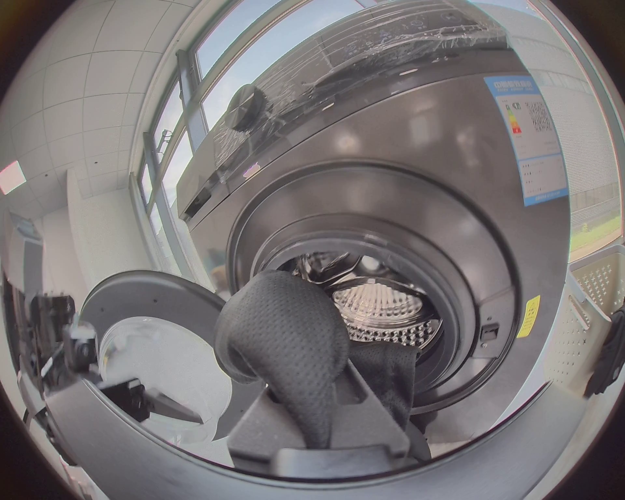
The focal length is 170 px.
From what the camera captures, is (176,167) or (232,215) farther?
(176,167)

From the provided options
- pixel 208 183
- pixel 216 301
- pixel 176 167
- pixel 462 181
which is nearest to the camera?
pixel 462 181

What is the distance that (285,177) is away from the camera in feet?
0.575

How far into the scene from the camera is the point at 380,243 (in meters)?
0.157

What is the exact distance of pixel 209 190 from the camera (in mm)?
239

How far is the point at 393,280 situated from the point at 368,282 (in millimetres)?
78

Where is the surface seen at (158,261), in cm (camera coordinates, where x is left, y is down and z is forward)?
(314.5, 24.5, 268.7)

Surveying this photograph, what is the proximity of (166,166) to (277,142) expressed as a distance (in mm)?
2625

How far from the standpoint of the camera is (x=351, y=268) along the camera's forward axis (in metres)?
0.513

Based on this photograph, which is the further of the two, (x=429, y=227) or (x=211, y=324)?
(x=211, y=324)

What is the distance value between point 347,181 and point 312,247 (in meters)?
0.081

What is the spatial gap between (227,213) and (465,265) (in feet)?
1.008

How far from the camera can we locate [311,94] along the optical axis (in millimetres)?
123

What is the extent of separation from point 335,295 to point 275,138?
0.527 m

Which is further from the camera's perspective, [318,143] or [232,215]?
[232,215]

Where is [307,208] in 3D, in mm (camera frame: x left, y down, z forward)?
(7, -45, 184)

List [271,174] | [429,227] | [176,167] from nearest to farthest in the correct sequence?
[429,227]
[271,174]
[176,167]

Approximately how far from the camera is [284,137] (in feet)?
0.509

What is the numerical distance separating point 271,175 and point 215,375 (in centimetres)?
38.0

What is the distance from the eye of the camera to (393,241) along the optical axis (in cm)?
15.2

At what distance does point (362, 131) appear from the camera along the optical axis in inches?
4.88

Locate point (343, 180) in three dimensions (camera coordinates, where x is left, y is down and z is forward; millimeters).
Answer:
(-28, -66, 152)

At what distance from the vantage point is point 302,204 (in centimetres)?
18.4
